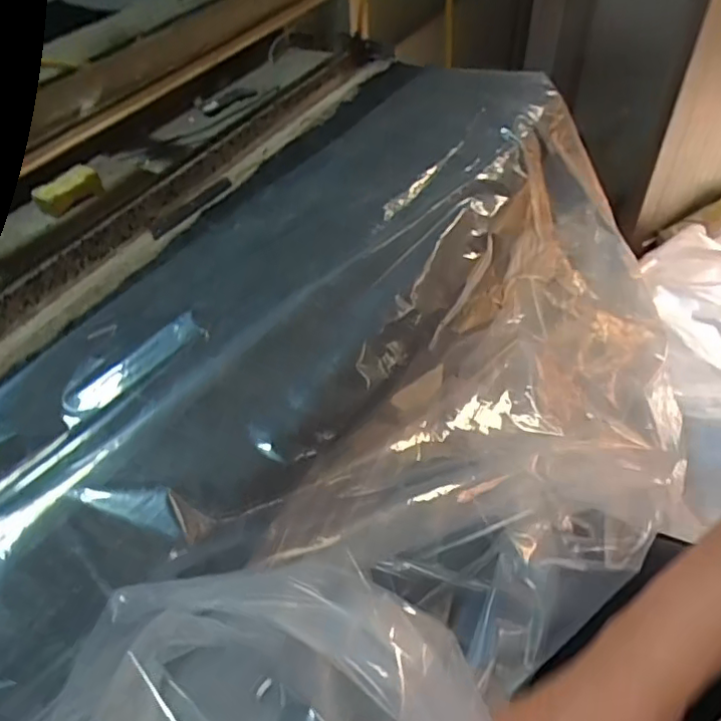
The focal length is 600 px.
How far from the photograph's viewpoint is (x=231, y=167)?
0.56 m

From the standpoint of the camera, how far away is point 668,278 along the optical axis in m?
0.97

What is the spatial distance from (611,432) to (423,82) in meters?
0.40

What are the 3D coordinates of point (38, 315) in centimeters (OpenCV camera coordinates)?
(-23.1, -3.2, 43.3)

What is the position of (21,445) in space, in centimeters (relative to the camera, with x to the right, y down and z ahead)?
(-19.3, 4.8, 34.2)

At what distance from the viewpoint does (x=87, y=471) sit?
1.111 feet

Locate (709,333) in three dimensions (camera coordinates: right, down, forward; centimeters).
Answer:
(52.0, -4.0, 89.7)

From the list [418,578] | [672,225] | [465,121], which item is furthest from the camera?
[672,225]

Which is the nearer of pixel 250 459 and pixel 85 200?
pixel 250 459

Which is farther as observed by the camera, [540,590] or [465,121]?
[465,121]

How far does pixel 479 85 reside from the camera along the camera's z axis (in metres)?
0.61

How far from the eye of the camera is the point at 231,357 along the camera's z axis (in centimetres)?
38.9

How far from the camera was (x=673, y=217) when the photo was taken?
1468 millimetres

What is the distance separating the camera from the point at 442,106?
0.60m

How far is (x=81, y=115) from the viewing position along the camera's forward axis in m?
0.43

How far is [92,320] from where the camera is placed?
0.41 metres

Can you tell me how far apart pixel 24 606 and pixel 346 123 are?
492 millimetres

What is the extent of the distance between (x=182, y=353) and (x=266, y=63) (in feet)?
1.39

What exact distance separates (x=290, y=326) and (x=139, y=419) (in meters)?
0.11

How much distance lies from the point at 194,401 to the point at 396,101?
1.329 ft

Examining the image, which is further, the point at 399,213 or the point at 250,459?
the point at 399,213

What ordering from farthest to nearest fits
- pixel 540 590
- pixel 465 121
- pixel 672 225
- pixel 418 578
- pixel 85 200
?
pixel 672 225
pixel 465 121
pixel 85 200
pixel 418 578
pixel 540 590

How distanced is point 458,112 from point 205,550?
0.47 meters
